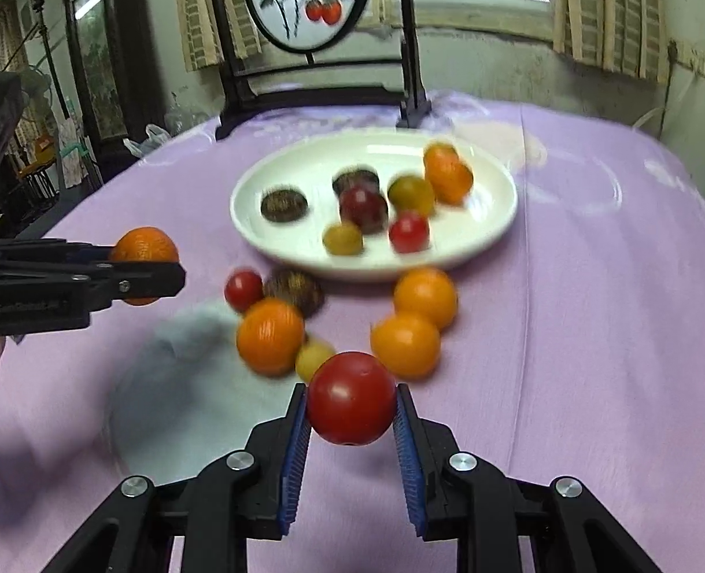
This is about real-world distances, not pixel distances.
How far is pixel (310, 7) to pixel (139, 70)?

About 131.3cm, straight-line.

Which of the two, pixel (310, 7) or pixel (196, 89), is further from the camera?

Farther: pixel (196, 89)

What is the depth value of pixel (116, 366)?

About 22.2cm from the camera.

